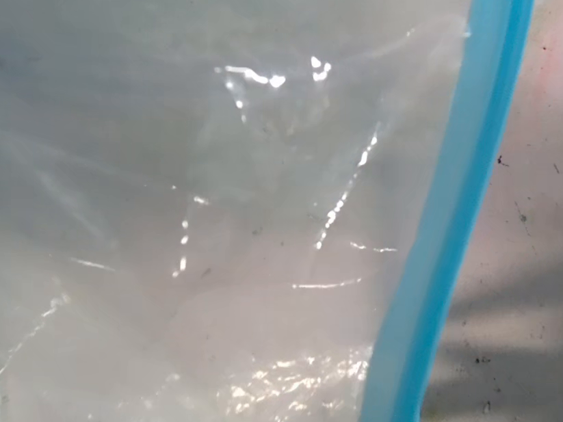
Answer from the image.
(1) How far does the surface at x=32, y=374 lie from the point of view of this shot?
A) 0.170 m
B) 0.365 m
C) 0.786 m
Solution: A) 0.170 m
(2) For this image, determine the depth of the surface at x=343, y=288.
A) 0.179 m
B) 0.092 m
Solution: A) 0.179 m
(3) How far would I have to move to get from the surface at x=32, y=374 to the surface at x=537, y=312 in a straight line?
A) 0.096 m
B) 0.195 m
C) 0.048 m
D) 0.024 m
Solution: B) 0.195 m
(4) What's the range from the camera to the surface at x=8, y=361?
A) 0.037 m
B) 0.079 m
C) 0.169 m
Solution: C) 0.169 m
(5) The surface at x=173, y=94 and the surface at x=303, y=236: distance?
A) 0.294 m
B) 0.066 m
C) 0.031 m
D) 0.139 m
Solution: B) 0.066 m
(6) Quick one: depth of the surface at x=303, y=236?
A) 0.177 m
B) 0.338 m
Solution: A) 0.177 m
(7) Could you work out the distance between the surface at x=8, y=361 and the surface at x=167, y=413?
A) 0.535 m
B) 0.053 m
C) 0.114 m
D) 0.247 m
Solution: B) 0.053 m
